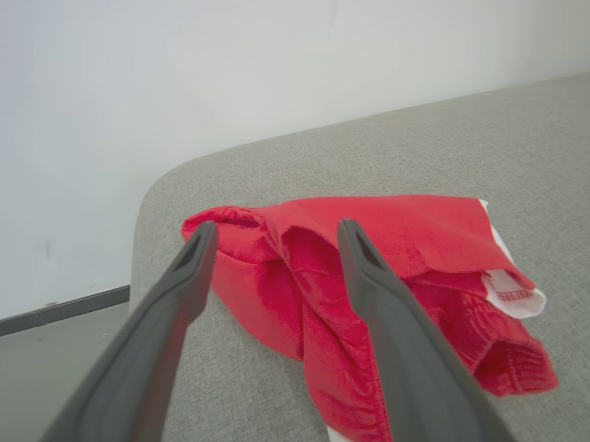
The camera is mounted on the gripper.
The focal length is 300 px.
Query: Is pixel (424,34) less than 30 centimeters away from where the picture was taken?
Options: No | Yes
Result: No
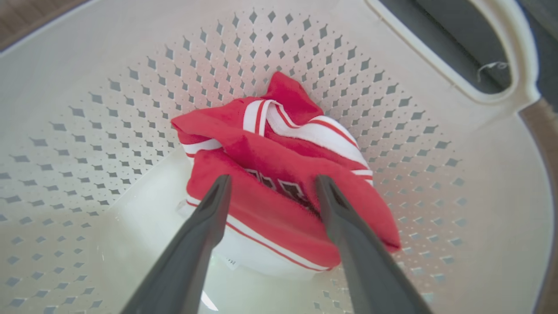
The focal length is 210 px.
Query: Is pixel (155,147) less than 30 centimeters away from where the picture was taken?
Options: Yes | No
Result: Yes
